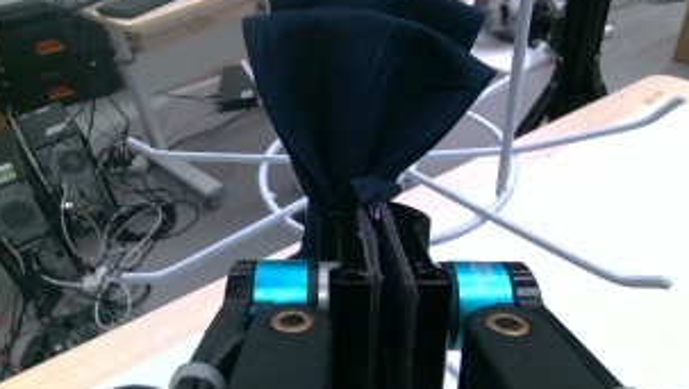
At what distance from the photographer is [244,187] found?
175.5cm

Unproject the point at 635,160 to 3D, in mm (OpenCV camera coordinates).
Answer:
(305, -35, 532)

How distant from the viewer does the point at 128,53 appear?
1.57 m

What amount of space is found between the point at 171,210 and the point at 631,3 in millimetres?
2597

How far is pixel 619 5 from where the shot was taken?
2.73 m

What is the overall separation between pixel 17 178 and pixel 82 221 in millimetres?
320

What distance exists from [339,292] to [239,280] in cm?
1.9

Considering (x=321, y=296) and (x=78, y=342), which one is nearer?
(x=321, y=296)

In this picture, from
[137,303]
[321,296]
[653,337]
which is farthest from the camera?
[137,303]

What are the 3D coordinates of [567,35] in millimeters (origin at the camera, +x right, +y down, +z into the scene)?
(636, -454, 1463)

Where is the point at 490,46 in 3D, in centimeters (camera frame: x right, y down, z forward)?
(66.0, -67.2, 231.7)

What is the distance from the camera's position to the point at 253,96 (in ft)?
7.36

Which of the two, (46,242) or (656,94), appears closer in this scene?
(656,94)

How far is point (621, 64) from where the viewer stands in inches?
85.28

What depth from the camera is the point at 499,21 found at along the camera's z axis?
7.466 feet

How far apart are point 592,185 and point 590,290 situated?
0.15 metres

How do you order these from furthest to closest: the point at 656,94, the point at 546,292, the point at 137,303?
1. the point at 137,303
2. the point at 656,94
3. the point at 546,292

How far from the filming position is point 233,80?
7.930ft

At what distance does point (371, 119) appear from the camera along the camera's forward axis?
0.352 feet

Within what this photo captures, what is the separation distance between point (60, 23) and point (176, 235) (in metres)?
1.39

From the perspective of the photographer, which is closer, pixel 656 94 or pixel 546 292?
pixel 546 292

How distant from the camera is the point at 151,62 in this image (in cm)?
168.8

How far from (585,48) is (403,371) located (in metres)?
1.58
